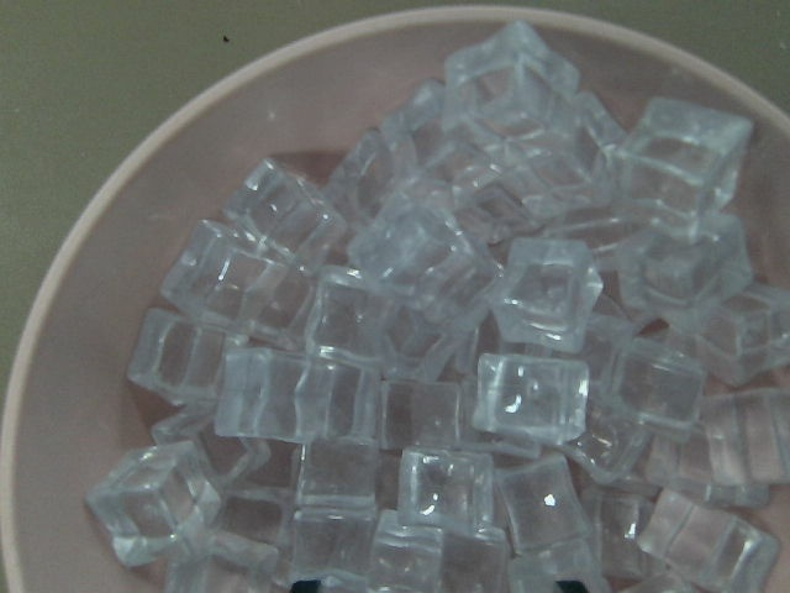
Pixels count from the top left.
- I'm curious how wide the ice @ (x=547, y=290) is. Measure in millimeters.
- 25 mm.
